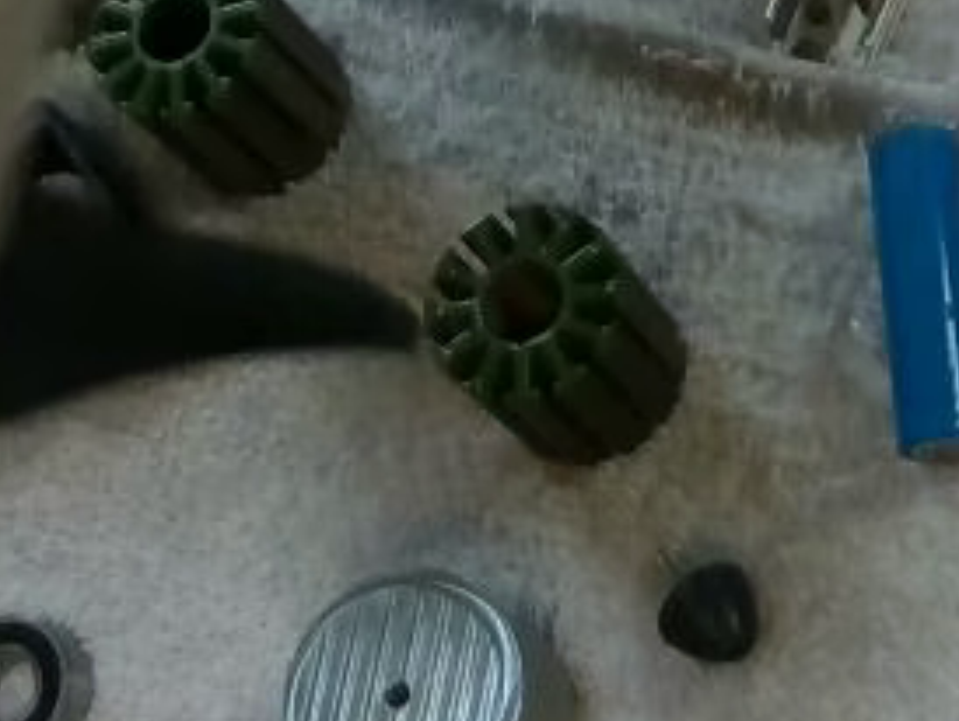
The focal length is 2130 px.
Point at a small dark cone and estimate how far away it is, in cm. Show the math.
Location: (708, 607)
Edge pixels: (710, 554), (710, 663)
Apparent size = 663 − 554 = 109 px
True size ≈ 2.0 cm
Distance = focal length × true size ÷ apparent size = 2130 × 2.0 ÷ 109 = 39.1 cm
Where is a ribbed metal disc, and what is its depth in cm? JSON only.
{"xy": [407, 698], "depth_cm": 39.4}
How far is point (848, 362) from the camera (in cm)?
41.9
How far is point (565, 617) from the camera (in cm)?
42.0
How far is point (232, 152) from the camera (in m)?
0.452
